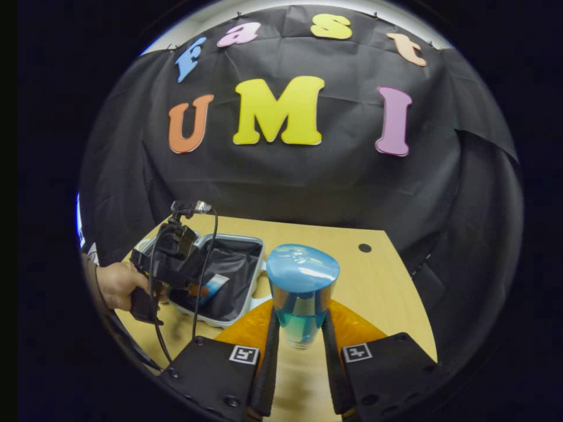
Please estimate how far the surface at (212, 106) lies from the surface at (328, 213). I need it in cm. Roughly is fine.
77
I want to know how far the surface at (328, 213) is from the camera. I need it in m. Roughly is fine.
0.83
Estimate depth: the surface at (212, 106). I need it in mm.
725
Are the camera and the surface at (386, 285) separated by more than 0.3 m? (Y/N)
Y
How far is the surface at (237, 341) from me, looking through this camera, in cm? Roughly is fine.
7
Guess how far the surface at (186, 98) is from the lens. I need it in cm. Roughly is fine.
72
